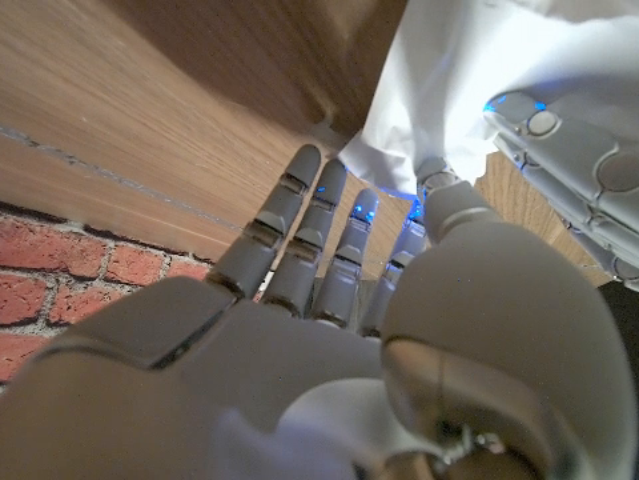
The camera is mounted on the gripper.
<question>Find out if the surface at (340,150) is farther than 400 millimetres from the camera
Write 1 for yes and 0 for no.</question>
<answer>0</answer>
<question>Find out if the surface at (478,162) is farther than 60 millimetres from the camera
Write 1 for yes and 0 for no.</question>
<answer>1</answer>
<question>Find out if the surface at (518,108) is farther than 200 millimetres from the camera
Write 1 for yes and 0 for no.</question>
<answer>0</answer>
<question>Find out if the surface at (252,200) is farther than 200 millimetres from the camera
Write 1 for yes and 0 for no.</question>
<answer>1</answer>
